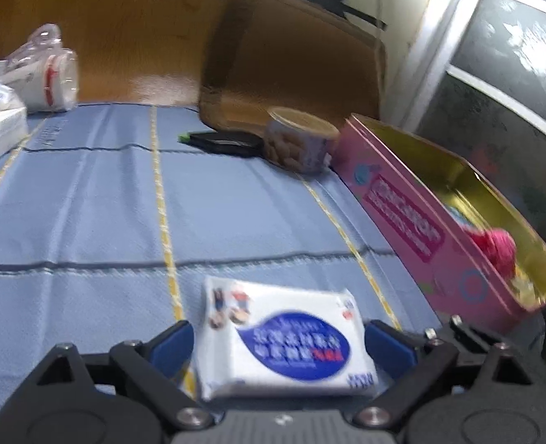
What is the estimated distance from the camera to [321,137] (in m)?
0.326

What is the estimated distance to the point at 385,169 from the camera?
0.966ft

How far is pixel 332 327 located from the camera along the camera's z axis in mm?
152

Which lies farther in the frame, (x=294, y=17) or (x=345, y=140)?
(x=294, y=17)

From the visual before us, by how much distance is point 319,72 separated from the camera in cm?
52.4

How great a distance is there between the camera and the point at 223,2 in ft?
1.364

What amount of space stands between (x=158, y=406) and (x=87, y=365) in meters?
0.037

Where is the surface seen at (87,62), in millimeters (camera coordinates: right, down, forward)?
(-300, -265, 381)

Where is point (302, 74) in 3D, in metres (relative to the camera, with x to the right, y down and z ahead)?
(0.052, -0.272, 0.516)

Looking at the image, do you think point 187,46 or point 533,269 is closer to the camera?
point 533,269

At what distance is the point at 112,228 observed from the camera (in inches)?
7.47

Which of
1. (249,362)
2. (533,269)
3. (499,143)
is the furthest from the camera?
(499,143)

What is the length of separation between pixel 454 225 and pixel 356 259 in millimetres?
89

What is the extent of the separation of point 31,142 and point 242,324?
11.87 inches

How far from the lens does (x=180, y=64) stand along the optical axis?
45.9 cm

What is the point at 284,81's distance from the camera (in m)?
0.511

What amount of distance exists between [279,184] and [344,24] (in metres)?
0.421

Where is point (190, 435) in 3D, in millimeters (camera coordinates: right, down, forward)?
(-18, 43, 50)

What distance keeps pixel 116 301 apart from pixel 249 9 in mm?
487

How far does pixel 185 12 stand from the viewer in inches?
15.87

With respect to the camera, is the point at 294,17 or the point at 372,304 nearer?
the point at 372,304

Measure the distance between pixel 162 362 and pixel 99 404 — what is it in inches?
1.68

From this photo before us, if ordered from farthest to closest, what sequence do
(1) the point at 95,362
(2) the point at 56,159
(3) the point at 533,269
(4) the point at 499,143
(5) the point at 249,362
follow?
(4) the point at 499,143, (3) the point at 533,269, (2) the point at 56,159, (5) the point at 249,362, (1) the point at 95,362
